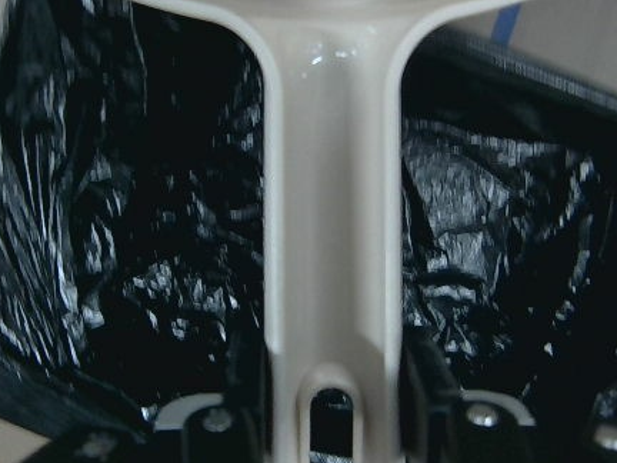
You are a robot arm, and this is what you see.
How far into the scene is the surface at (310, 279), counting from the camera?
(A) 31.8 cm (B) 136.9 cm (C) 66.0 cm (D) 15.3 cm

D

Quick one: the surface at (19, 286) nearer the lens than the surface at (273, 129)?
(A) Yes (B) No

B

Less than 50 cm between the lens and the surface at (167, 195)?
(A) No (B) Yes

B

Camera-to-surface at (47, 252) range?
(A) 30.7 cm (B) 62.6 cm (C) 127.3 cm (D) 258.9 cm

A

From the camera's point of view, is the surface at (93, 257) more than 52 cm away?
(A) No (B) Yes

A

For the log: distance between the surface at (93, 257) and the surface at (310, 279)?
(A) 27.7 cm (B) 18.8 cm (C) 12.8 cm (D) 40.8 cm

B

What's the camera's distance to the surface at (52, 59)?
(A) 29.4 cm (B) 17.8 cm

A

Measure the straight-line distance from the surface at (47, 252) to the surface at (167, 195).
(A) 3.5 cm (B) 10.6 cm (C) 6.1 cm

C

